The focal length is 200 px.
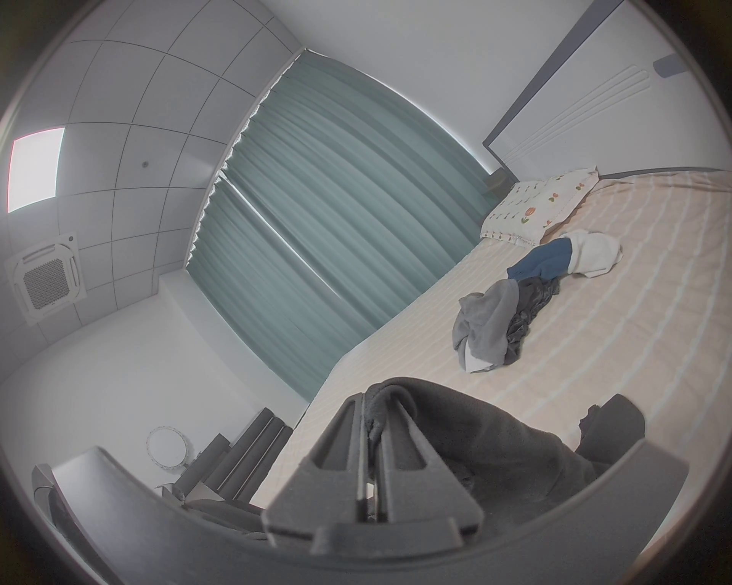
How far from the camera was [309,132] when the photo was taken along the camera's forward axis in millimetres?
1448

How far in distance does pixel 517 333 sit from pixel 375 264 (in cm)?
139.3

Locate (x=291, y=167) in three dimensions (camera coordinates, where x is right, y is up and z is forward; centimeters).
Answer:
(-69.4, 117.2, 158.6)

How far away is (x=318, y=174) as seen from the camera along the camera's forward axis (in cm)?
156.0

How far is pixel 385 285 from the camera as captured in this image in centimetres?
175.0

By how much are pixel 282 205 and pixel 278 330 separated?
1.412 metres

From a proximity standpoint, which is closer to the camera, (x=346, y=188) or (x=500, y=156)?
(x=500, y=156)

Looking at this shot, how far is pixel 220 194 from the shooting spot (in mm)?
1853

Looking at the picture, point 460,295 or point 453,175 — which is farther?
point 453,175

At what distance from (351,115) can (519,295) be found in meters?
1.854

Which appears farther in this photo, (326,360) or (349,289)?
(326,360)

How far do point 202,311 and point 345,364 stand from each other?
2.337 m

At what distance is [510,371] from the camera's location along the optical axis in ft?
1.174

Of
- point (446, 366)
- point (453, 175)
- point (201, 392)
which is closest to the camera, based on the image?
point (446, 366)

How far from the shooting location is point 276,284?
2.035 m

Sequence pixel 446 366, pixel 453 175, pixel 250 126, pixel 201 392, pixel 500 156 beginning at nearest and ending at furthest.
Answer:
pixel 446 366
pixel 500 156
pixel 453 175
pixel 250 126
pixel 201 392

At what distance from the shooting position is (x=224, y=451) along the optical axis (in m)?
1.450

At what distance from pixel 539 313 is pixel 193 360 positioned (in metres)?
3.134

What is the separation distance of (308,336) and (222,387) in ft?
4.470

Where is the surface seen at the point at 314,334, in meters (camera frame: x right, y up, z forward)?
(-0.569, -0.460, 2.119)

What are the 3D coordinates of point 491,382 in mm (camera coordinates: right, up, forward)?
(289, -206, 383)

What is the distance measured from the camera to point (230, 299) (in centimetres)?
229.8

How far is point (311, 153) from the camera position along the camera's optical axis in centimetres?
150.8
